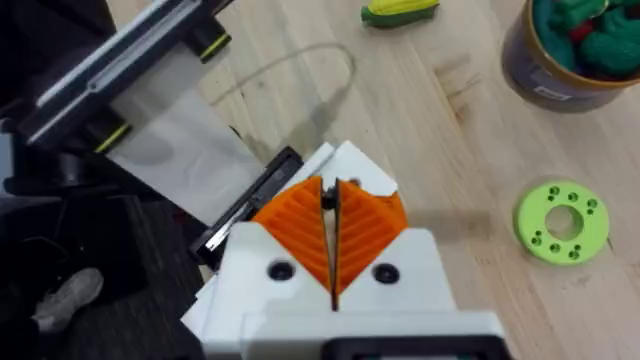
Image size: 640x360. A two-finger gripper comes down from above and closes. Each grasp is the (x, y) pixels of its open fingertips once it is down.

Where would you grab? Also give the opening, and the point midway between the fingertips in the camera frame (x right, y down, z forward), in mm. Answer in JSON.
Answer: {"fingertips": [[556, 218], [559, 172]], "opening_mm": 50, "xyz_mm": [256, 23, 401]}

